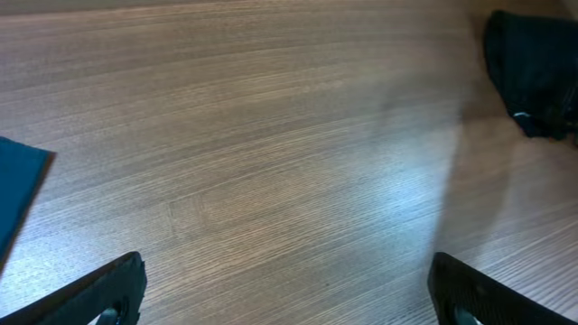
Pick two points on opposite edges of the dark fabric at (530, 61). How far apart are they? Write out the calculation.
Real span ≈ 22.4 cm
Opposite edges: (530, 17), (530, 136)
Span in the image = 136 − 17 = 119 px
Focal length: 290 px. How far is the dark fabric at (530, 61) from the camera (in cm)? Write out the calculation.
Distance from the camera = focal length × real span / span in the image = 290 × 22.4 / 119 = 54.6 cm
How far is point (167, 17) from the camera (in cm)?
41.5
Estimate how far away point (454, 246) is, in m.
0.425
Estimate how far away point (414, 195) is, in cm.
43.3
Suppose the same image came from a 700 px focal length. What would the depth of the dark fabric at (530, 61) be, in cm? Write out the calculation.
Distance from the camera = focal length × real span / span in the image = 700 × 22.4 / 119 = 131.8 cm
